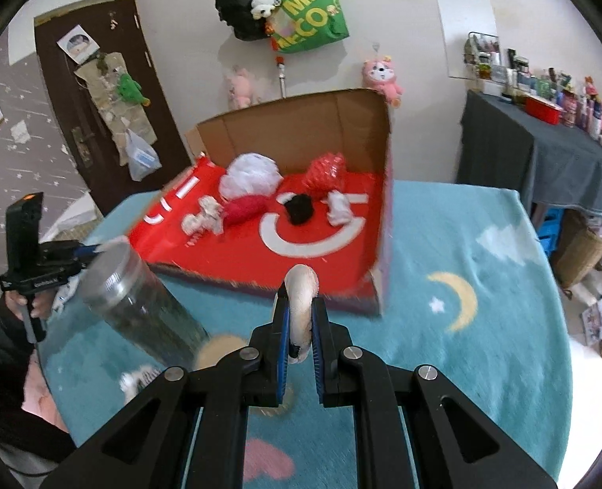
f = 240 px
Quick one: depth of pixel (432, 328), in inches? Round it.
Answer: 7 in.
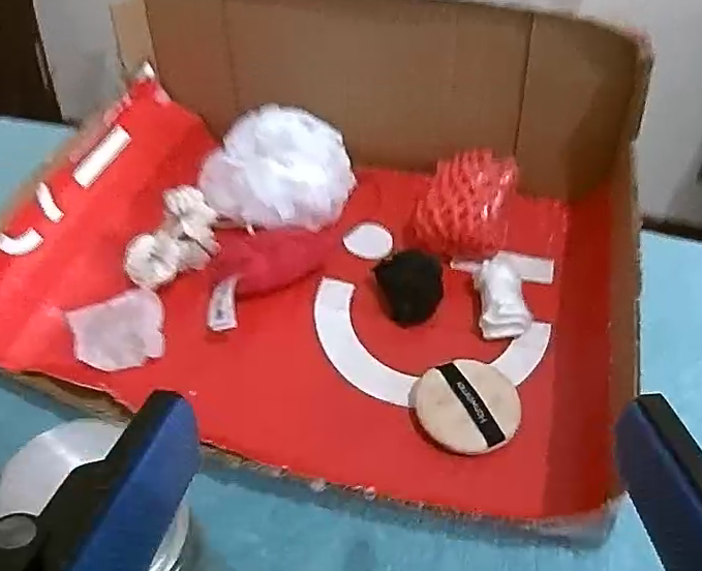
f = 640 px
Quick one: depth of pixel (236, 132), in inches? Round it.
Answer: 16 in.
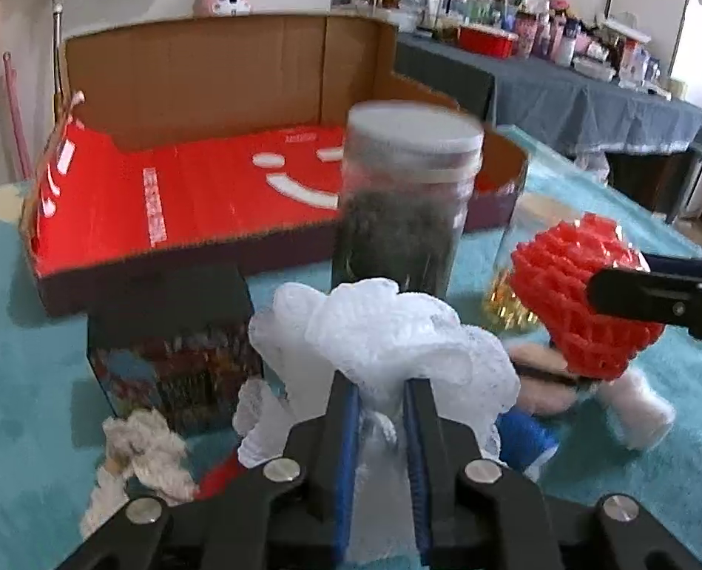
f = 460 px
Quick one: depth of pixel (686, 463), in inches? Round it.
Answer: 7 in.
